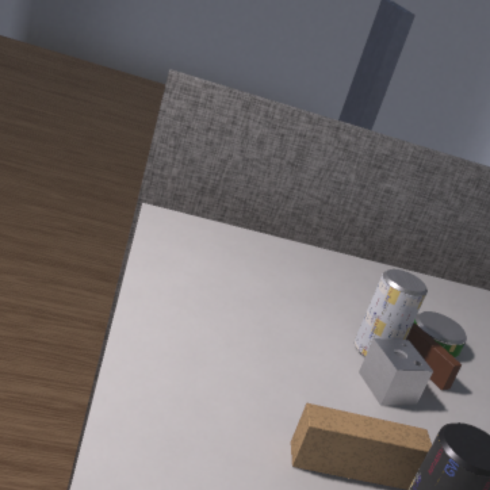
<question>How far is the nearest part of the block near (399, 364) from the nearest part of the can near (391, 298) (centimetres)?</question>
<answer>Approximately 1.6 cm.</answer>
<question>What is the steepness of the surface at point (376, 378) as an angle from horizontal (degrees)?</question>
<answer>Approximately 90 degrees.</answer>
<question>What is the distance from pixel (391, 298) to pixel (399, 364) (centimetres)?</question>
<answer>Approximately 9.8 cm.</answer>
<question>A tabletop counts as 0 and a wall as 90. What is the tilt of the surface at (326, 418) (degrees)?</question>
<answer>Approximately 0 degrees.</answer>
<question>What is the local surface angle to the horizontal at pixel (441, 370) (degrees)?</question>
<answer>Approximately 90 degrees.</answer>
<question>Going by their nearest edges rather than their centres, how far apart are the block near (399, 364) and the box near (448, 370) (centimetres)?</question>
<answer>Approximately 5.2 cm.</answer>
